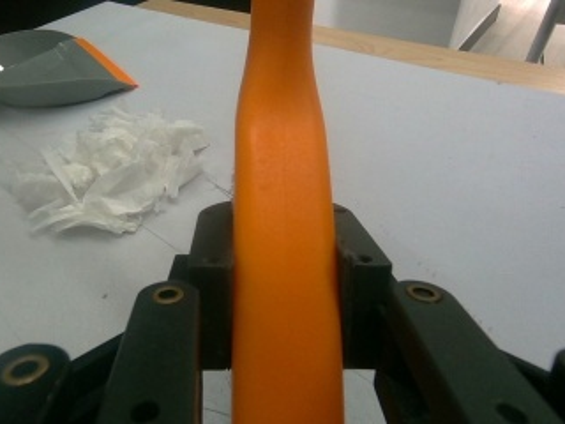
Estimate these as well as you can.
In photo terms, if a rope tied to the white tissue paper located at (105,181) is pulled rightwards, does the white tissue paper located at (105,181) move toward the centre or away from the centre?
toward the centre
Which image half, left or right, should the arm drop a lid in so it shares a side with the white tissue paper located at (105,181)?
left
